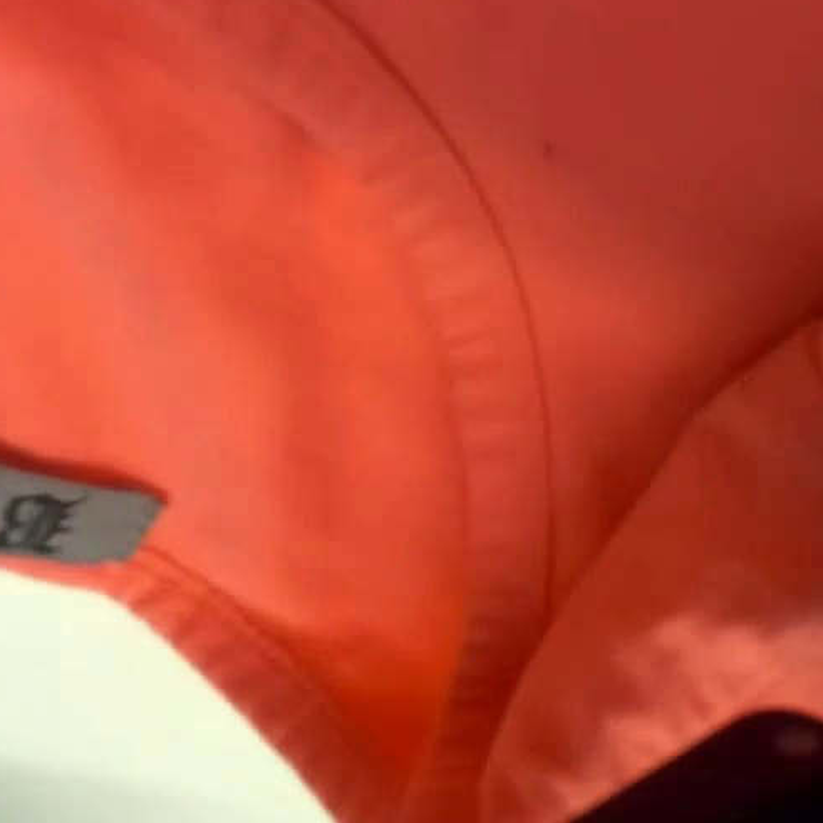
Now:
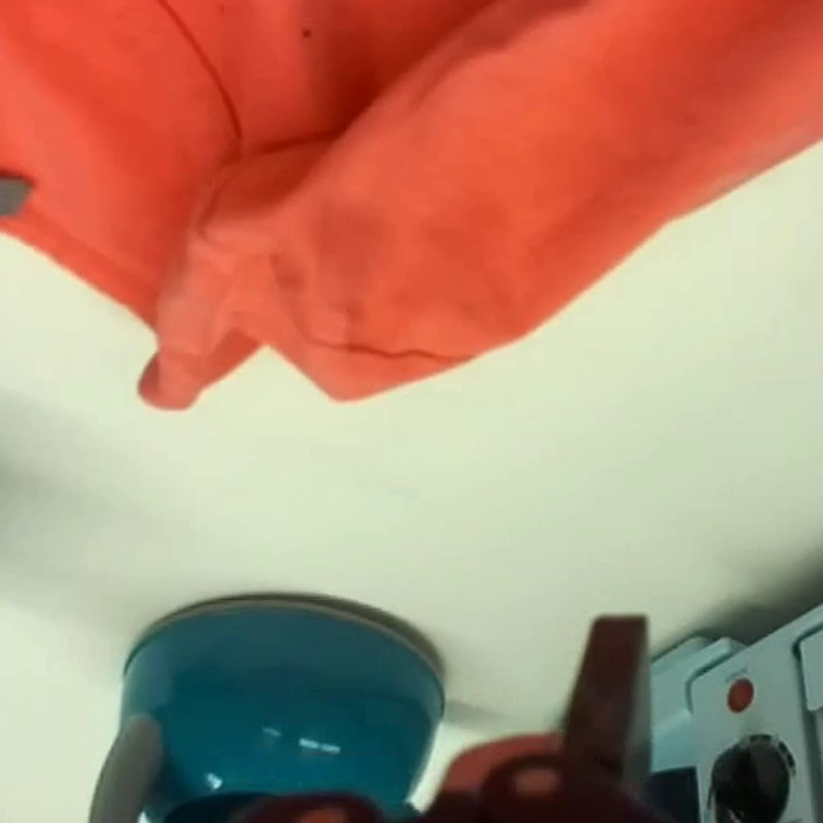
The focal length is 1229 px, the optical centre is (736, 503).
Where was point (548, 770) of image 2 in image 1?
on the gripper
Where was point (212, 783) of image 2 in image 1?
out of view
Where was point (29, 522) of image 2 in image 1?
out of view
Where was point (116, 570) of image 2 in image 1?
out of view
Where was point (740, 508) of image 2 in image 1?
out of view
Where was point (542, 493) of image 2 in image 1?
out of view
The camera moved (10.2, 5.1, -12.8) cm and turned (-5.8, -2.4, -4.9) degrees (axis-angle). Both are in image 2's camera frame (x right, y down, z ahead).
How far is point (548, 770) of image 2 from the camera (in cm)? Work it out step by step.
Same point in image 1: it moves with the camera, so can't triangulate
Depth by eye ≈ 11.6 cm
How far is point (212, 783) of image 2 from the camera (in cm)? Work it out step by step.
Same point in image 1: out of view, so can't triangulate
Depth by eye ≈ 43.7 cm
